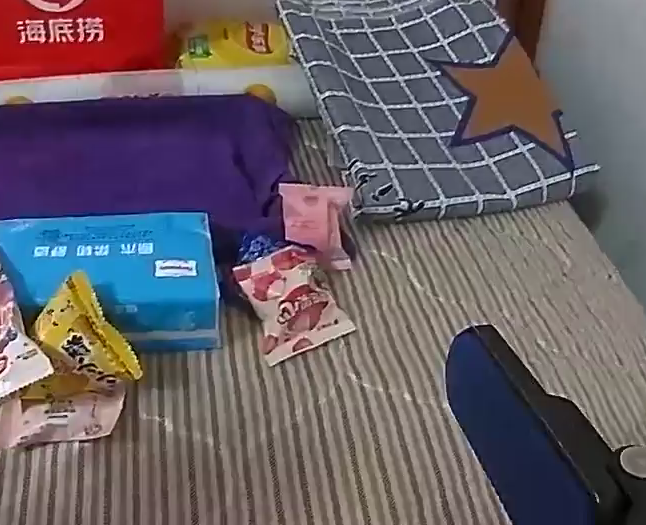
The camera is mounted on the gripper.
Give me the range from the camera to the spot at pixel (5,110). It's roughly 54 cm from the lens.
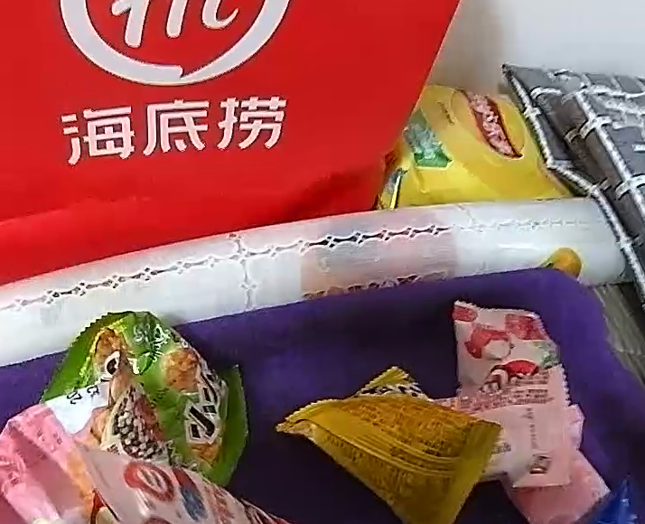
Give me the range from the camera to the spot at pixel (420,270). It's roughly 27 cm from the lens.
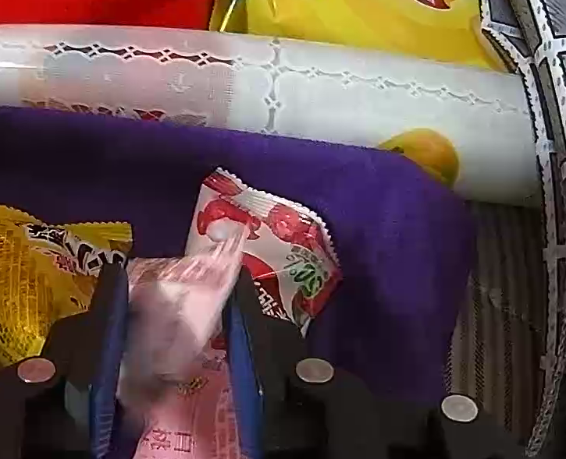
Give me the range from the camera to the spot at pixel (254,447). It's roughly 8 cm from the lens.
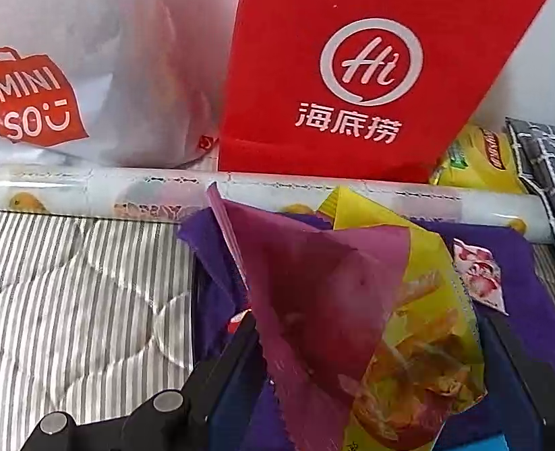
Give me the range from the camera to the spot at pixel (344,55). It's roughly 31 cm from the lens.
